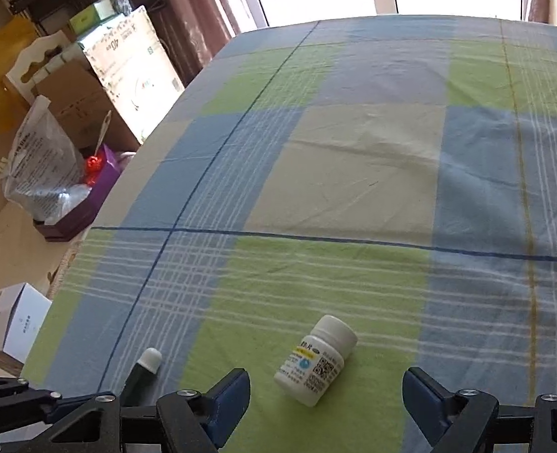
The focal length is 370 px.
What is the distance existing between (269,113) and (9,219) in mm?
1315

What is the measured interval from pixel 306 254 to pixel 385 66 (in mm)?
280

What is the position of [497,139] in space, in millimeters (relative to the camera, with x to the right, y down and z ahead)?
(187, -83, 283)

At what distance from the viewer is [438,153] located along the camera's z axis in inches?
11.47

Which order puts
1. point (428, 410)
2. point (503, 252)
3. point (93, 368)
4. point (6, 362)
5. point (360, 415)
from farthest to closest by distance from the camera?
point (6, 362), point (93, 368), point (503, 252), point (360, 415), point (428, 410)

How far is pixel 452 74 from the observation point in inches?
14.45

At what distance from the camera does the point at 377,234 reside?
0.845 ft

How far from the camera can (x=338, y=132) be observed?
1.140 feet

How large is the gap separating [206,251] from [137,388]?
0.398 ft

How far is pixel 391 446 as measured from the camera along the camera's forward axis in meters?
0.164

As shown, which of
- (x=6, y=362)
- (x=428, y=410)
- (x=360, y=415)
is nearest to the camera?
(x=428, y=410)

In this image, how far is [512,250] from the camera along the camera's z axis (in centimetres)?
21.5

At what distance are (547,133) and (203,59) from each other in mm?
1413

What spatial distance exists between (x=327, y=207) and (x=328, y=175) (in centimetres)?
3.7

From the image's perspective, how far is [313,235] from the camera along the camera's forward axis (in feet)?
0.905

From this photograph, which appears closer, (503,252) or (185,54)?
(503,252)

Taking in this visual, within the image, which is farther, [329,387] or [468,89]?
[468,89]

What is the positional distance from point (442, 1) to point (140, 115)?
2.357m

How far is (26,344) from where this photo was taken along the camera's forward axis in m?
0.515

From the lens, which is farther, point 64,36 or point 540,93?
point 64,36

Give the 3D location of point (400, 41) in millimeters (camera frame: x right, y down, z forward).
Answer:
(156, -258, 450)

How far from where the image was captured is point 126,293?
301mm

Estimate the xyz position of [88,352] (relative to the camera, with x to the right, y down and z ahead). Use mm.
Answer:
(-163, 98, 274)
